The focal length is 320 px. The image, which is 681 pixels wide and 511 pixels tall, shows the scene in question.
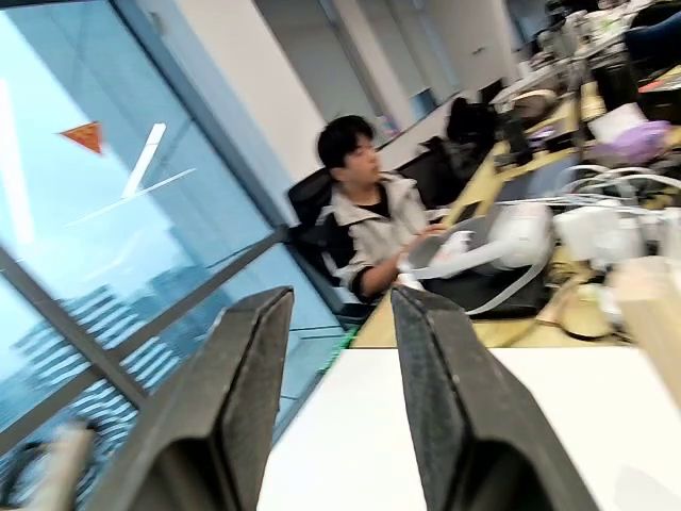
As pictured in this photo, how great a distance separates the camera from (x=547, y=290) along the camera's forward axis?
53.8cm

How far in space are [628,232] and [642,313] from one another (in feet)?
1.288

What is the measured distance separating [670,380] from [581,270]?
0.455 m

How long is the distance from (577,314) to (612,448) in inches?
8.60

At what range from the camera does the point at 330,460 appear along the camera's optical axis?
480 millimetres

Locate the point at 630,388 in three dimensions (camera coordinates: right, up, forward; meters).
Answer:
(0.307, -0.120, 0.340)

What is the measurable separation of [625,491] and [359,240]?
97.0 centimetres

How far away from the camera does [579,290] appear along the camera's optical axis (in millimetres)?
507

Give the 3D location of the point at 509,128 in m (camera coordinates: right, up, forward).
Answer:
(0.617, 0.537, 1.186)

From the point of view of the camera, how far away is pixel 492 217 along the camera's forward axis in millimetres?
606

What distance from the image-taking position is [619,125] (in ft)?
2.593

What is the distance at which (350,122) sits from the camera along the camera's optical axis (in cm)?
111.1

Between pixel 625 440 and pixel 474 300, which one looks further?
pixel 474 300

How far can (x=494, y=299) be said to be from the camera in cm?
56.5

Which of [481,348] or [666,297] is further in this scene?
[666,297]

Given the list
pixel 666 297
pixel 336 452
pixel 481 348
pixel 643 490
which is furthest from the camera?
pixel 336 452

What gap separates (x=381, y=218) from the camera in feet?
3.966

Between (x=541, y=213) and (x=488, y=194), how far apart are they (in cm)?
58.4

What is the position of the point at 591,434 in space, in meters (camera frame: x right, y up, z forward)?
(0.252, -0.161, 0.324)

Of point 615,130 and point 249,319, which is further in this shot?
point 615,130

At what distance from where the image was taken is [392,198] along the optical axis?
4.129ft

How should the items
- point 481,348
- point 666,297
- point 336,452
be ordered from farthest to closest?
point 336,452
point 666,297
point 481,348

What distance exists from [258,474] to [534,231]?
608 mm
